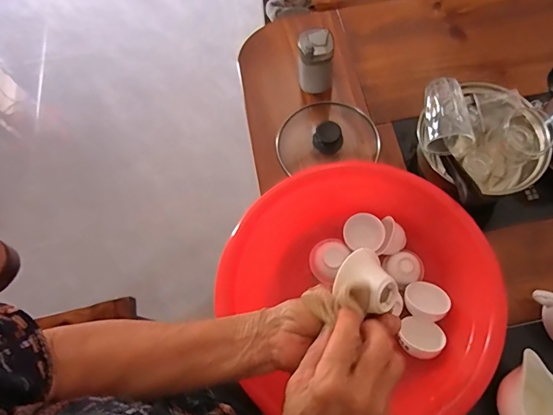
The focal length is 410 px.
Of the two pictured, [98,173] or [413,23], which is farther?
[98,173]

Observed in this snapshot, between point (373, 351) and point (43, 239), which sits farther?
point (43, 239)

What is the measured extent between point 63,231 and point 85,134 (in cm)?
45.5

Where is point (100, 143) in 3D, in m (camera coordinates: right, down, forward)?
(-0.676, -0.247, 1.625)

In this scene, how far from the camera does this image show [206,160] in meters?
1.488

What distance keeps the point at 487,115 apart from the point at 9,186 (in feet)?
5.638

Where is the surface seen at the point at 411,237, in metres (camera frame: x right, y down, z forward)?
(0.179, 0.041, 0.528)

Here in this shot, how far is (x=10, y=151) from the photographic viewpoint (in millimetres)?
1721

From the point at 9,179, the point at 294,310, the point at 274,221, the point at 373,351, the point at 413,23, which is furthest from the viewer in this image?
the point at 9,179

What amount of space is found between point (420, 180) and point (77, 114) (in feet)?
5.265

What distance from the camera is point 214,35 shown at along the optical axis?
5.698 feet

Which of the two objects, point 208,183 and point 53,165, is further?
point 53,165

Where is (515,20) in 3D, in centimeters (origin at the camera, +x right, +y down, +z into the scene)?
(41.1, -32.0, 67.1)

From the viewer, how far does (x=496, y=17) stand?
67.8 cm

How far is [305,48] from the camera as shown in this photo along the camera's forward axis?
583 millimetres

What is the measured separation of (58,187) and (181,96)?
57.6 cm

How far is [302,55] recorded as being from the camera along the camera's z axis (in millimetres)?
600

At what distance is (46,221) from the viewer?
4.915 ft

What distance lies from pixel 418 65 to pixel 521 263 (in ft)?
1.166

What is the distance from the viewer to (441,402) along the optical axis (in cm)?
39.5

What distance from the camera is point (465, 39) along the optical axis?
2.206 ft

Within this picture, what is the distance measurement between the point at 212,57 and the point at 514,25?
1.269 m

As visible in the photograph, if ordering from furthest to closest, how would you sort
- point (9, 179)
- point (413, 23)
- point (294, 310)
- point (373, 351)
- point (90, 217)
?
1. point (9, 179)
2. point (90, 217)
3. point (413, 23)
4. point (294, 310)
5. point (373, 351)
